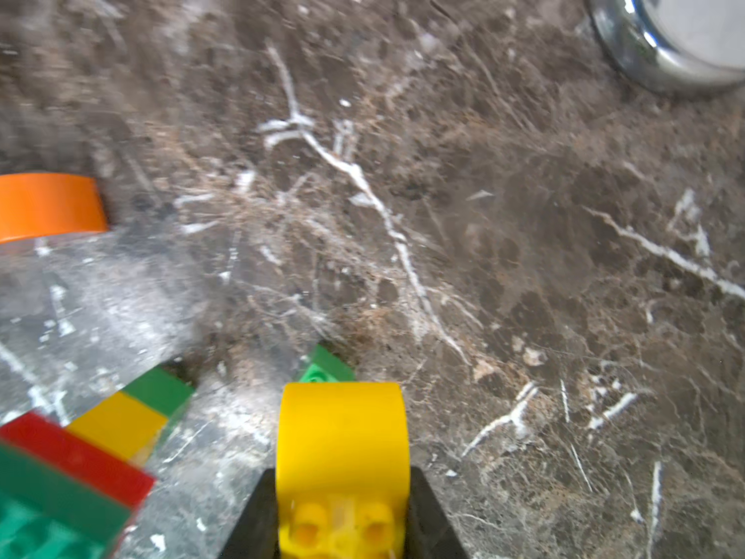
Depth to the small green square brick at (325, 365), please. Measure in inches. 7.9 inches
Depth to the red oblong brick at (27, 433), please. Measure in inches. 5.5 inches
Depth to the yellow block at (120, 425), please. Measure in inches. 6.7 inches
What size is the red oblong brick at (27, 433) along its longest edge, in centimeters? 6.3 centimeters
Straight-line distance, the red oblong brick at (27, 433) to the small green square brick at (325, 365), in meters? 0.137 meters
